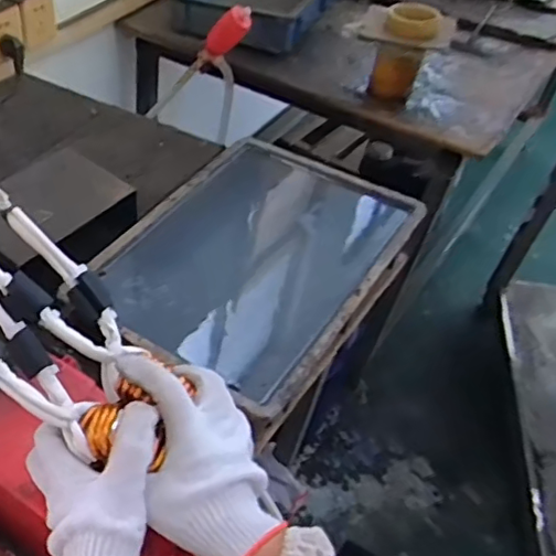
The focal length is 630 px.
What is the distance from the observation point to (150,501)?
1.345 feet

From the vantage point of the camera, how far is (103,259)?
0.777 meters

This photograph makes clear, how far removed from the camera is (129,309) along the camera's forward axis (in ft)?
2.349

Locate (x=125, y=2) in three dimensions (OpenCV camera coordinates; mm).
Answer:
(-356, -608, 1456)

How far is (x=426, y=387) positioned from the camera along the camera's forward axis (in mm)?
1896

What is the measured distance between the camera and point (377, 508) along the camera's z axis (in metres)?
1.612

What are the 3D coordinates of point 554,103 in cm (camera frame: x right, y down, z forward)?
(97.1, -62.1, 275.1)

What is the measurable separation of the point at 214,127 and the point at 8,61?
0.467 meters

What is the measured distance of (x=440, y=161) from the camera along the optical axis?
1.403 m

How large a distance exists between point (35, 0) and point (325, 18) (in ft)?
2.368

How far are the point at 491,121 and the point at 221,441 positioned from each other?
43.33 inches

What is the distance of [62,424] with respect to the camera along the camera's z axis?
416 mm

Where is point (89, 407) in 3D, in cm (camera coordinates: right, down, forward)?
(-13.9, 9.5, 43.8)

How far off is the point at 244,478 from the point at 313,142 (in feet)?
7.404

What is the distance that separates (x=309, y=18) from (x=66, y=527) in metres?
1.290

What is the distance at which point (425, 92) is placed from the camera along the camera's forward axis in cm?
146.4

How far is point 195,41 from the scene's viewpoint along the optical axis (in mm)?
1451
